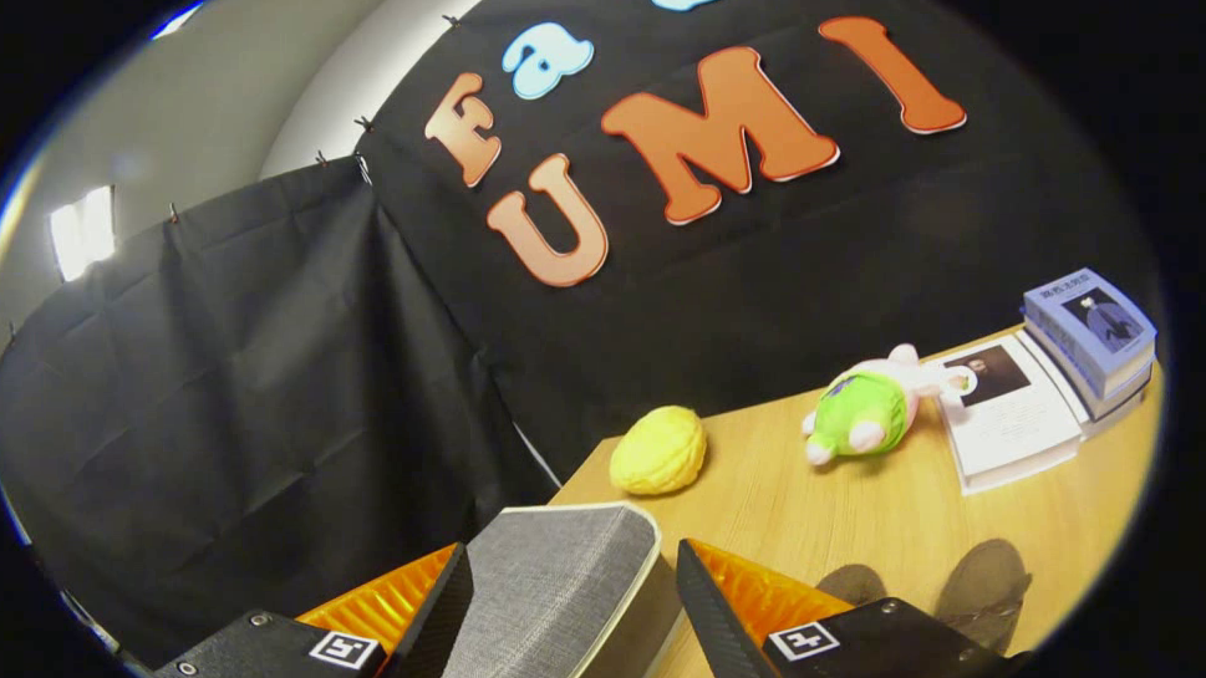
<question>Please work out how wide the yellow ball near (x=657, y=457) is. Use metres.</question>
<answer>0.139</answer>
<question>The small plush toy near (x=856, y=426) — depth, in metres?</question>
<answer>0.364</answer>
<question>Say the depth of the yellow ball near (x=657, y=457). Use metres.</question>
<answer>0.580</answer>
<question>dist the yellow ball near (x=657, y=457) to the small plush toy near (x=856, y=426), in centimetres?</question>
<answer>29.3</answer>
